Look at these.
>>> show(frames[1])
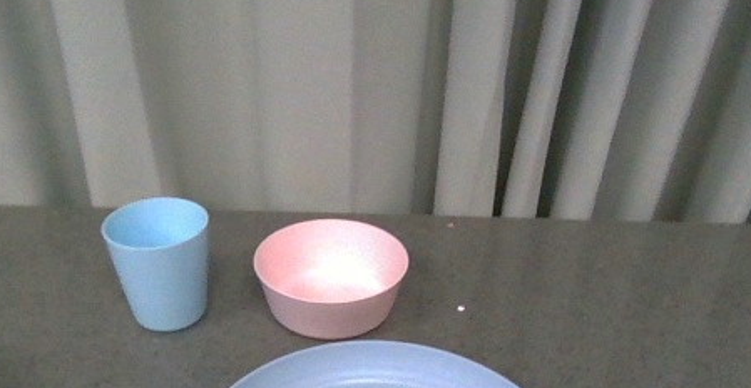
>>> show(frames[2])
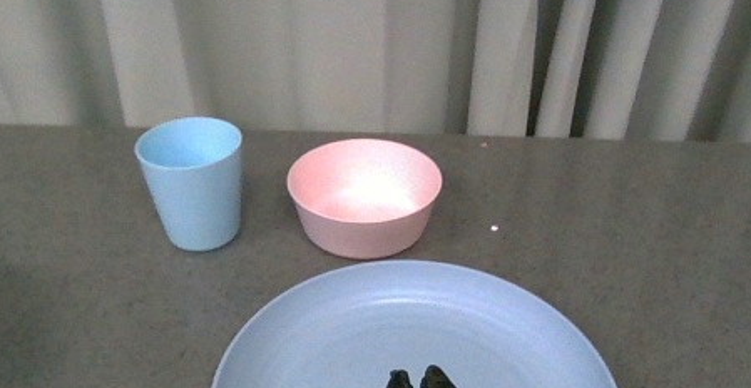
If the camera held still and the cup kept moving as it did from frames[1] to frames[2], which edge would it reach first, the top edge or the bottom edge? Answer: the top edge
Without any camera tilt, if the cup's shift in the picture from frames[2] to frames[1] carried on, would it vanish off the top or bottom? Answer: bottom
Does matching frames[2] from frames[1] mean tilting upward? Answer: no
